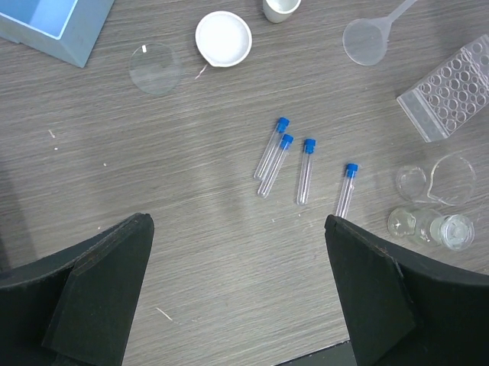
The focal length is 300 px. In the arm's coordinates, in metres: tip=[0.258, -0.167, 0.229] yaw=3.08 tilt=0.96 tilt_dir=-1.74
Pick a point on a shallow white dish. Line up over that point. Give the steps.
Shallow white dish: at (223, 34)
Where the gripper would land: (214, 213)
Gap right in the image ≈ 0.009 m
Gap up in the image ≈ 0.212 m
Image right, in the arm's axes = (cos(yaw), sin(yaw)) = (cos(3.08), sin(3.08)) = (-0.998, 0.062)
Image up, in the arm's axes = (-sin(yaw), cos(yaw)) = (-0.062, -0.998)
Move = gap right * image right + gap up * image up = 0.009 * (-0.998, 0.062) + 0.212 * (-0.062, -0.998) = (-0.022, -0.211) m
New position = tip + move = (0.258, -0.167) + (-0.022, -0.211) = (0.236, -0.378) m
Distance to move = sqrt((-0.022)^2 + (-0.211)^2) = 0.212 m
Lined up before moving (within 0.02 m)? 0.212 >= 0.02, so no
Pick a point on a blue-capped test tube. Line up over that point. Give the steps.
Blue-capped test tube: at (263, 165)
Where the gripper would land: (214, 213)
Gap right in the image ≈ 0.062 m
Gap up in the image ≈ 0.058 m
Image right, in the arm's axes = (cos(yaw), sin(yaw)) = (cos(3.08), sin(3.08)) = (-0.998, 0.062)
Image up, in the arm's axes = (-sin(yaw), cos(yaw)) = (-0.062, -0.998)
Move = gap right * image right + gap up * image up = 0.062 * (-0.998, 0.062) + 0.058 * (-0.062, -0.998) = (-0.065, -0.054) m
New position = tip + move = (0.258, -0.167) + (-0.065, -0.054) = (0.193, -0.221) m
Distance to move = sqrt((-0.065)^2 + (-0.054)^2) = 0.085 m
Lined up before moving (within 0.02 m)? 0.085 >= 0.02, so no
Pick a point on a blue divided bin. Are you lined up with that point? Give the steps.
Blue divided bin: at (70, 24)
Where the gripper would land: (214, 213)
Gap right in the image ≈ -0.142 m
Gap up in the image ≈ 0.183 m
Image right, in the arm's axes = (cos(yaw), sin(yaw)) = (cos(3.08), sin(3.08)) = (-0.998, 0.062)
Image up, in the arm's axes = (-sin(yaw), cos(yaw)) = (-0.062, -0.998)
Move = gap right * image right + gap up * image up = -0.142 * (-0.998, 0.062) + 0.183 * (-0.062, -0.998) = (0.130, -0.191) m
New position = tip + move = (0.258, -0.167) + (0.130, -0.191) = (0.388, -0.358) m
Distance to move = sqrt(0.130^2 + (-0.191)^2) = 0.231 m
Lined up (within 0.02 m)? 0.231 >= 0.02, so no
